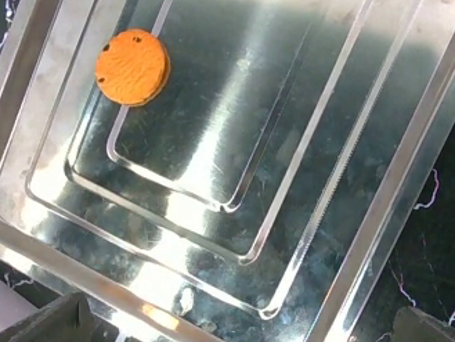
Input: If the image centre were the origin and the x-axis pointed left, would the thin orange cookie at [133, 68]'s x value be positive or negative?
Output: Positive
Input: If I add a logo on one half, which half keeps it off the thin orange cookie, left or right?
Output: Right
